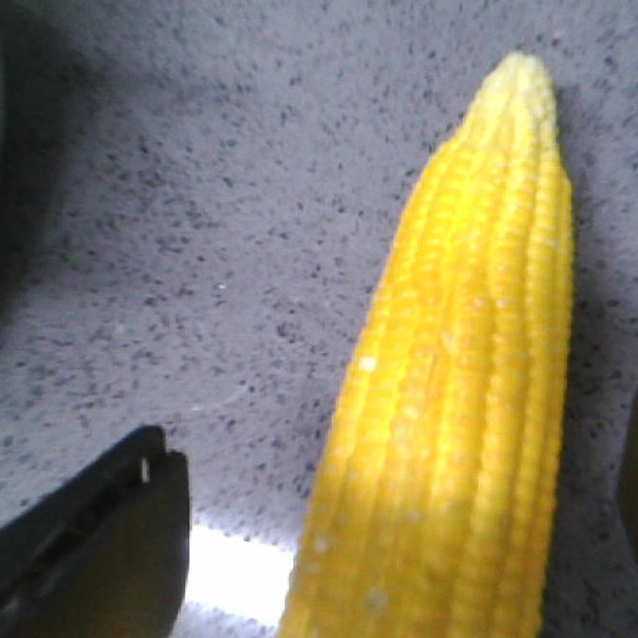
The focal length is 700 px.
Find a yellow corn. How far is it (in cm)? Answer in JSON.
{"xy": [426, 537], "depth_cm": 13.0}
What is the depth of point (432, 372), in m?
0.142
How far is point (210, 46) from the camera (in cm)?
23.4
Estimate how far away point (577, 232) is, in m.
0.191
